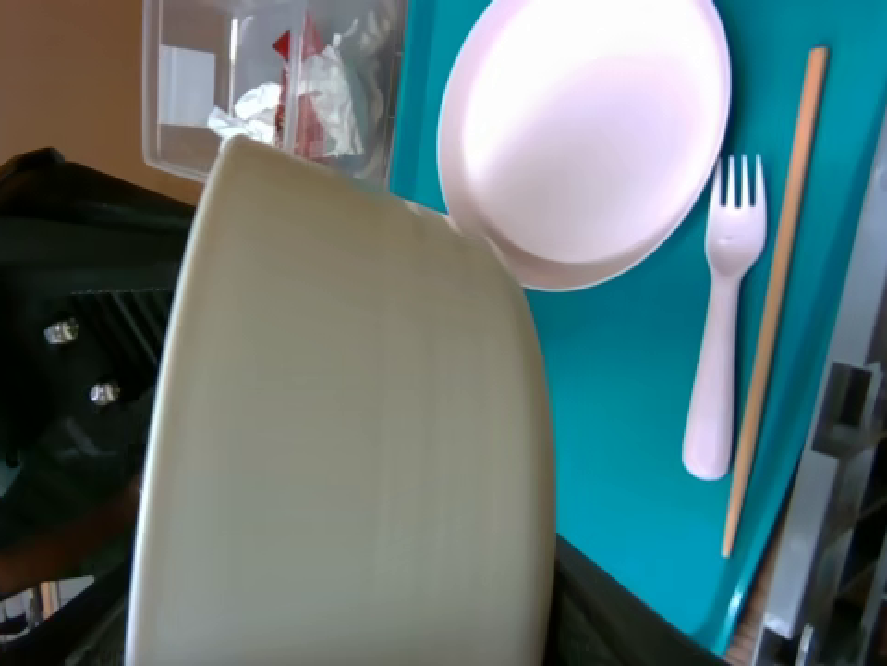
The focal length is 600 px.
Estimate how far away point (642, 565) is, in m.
0.340
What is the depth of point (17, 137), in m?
0.712
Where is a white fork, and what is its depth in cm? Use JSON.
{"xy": [736, 232], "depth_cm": 28.0}
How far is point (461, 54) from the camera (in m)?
0.385
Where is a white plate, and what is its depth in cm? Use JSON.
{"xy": [588, 86], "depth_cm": 33.5}
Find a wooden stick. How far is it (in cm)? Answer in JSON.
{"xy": [817, 58], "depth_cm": 24.9}
